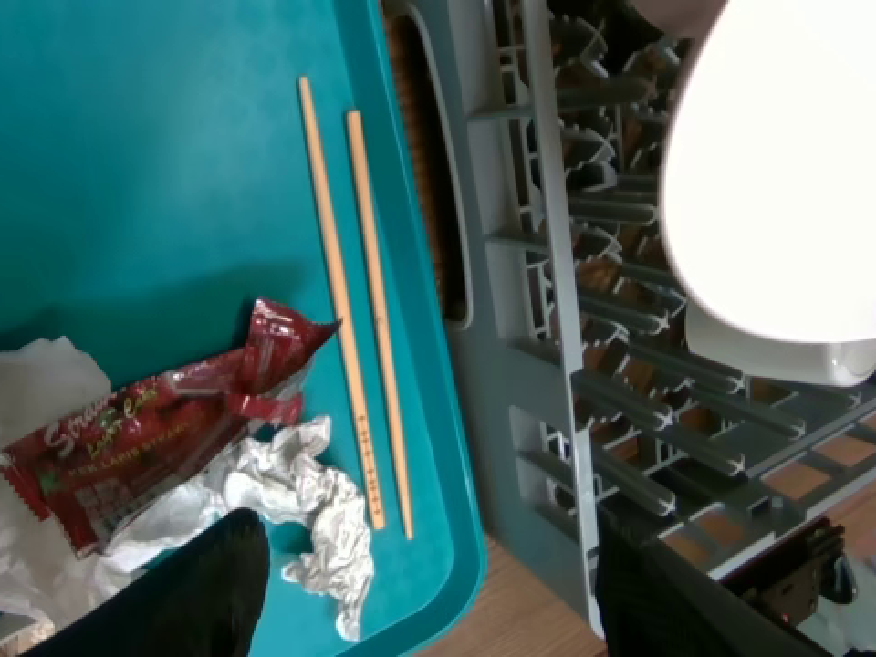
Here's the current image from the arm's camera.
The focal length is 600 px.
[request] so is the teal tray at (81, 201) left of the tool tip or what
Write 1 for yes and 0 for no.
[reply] 1
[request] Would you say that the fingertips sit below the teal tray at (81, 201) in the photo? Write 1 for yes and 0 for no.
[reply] 1.
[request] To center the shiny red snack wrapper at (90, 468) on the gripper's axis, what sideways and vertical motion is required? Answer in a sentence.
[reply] To line the gripper up with the shiny red snack wrapper at (90, 468) in its own frame, it should move 132 millimeters left and 75 millimeters down.
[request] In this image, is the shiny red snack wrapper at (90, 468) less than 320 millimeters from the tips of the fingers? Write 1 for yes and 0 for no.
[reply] 1
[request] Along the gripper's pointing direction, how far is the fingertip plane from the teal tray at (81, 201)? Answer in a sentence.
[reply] The approach depth from the fingertips to the teal tray at (81, 201) is about 167 millimeters.
